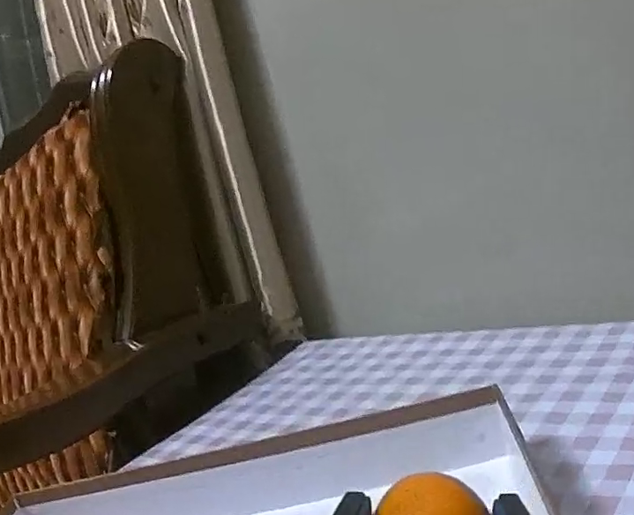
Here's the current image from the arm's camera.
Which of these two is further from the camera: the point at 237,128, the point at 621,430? The point at 237,128.
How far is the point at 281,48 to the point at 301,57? Around 3.4 cm.
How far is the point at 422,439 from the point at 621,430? Around 11.7 cm.
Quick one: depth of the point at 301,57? Around 72.1 cm.
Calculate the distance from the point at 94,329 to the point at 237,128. Around 27.8 cm.
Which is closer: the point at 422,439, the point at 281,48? The point at 422,439.
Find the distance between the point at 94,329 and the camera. Around 70.3 cm.
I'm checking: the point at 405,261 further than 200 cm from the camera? No.
